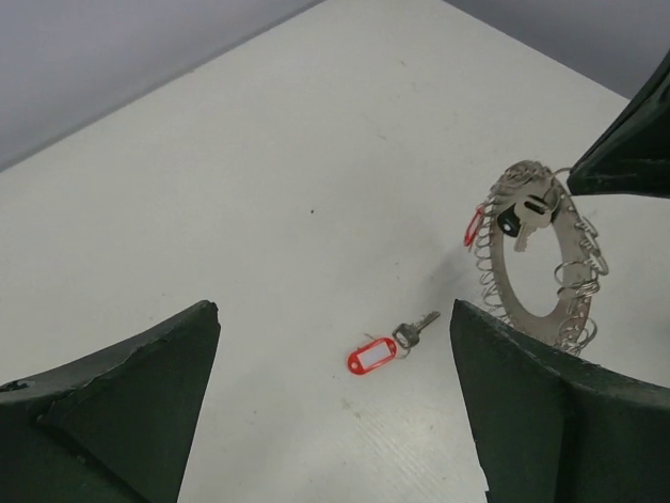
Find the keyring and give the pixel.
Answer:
(519, 288)

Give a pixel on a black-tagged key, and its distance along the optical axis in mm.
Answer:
[513, 220], 320 mm

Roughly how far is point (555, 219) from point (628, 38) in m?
0.477

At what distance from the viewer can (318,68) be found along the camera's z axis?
0.604 meters

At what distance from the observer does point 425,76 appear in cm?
59.0

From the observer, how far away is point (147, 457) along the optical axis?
93 mm

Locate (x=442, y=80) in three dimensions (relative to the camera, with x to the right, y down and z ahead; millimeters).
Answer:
(150, -238, 584)

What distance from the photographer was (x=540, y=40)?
0.652 meters

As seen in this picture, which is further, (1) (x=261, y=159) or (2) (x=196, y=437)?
(1) (x=261, y=159)

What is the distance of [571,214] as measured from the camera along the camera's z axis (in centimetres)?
25.8

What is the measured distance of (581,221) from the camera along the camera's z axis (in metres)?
0.251

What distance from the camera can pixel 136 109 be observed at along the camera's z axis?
57.4 centimetres

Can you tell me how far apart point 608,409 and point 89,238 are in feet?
1.709

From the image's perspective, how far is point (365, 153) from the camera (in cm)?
52.1

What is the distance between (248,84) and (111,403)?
0.583 meters

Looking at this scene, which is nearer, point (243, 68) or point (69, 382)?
point (69, 382)

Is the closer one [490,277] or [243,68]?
[490,277]

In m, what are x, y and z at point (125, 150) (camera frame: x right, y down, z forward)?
(-0.270, -0.130, 0.537)

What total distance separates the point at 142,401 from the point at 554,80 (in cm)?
65.8
